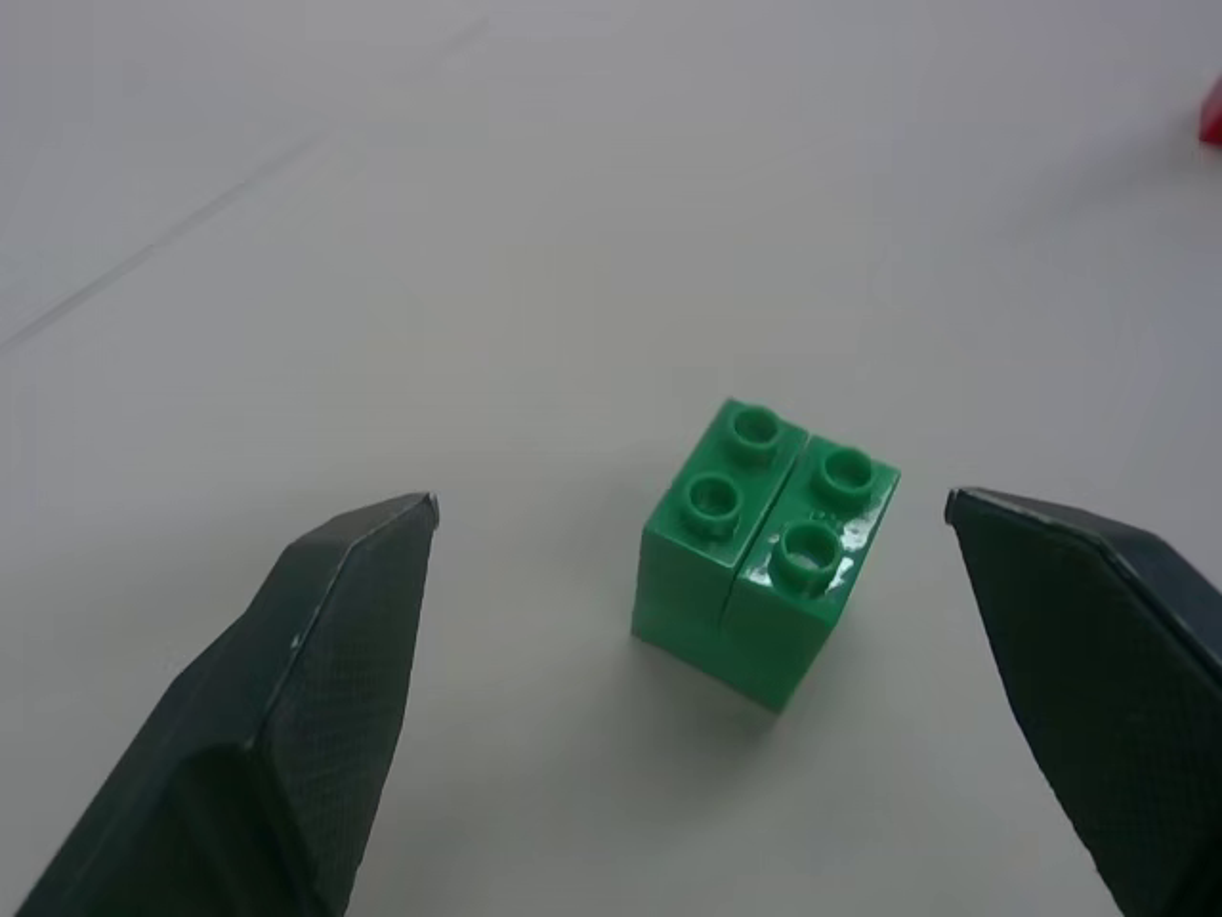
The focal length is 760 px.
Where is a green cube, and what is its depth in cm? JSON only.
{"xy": [757, 539], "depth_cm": 11.9}
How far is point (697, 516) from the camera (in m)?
0.116
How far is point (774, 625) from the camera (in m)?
0.117
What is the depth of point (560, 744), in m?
0.124
